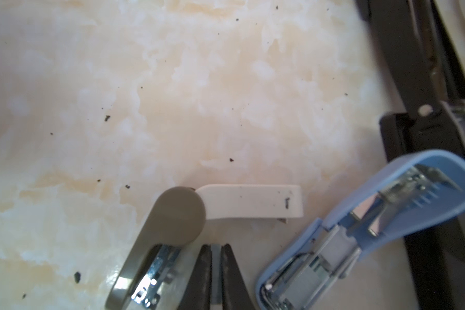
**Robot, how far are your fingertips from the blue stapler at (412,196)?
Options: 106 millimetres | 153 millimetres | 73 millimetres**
106 millimetres

